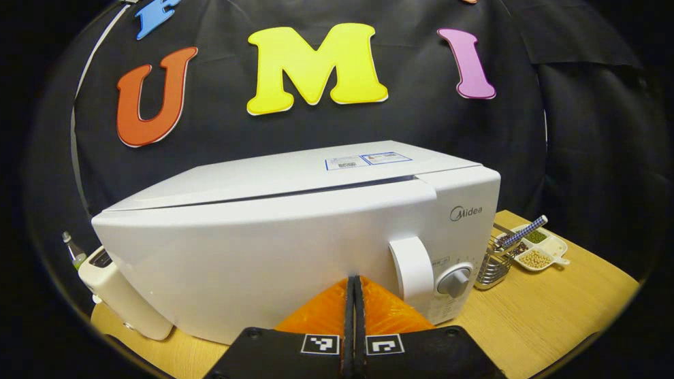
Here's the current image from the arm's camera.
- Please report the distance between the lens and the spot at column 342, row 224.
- roughly 12.3 cm
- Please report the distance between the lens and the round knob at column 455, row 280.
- roughly 15.2 cm
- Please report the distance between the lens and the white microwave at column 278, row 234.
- roughly 12.1 cm
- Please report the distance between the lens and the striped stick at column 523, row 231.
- roughly 22.0 cm
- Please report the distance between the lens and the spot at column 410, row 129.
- roughly 49.0 cm
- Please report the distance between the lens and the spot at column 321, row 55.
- roughly 42.9 cm
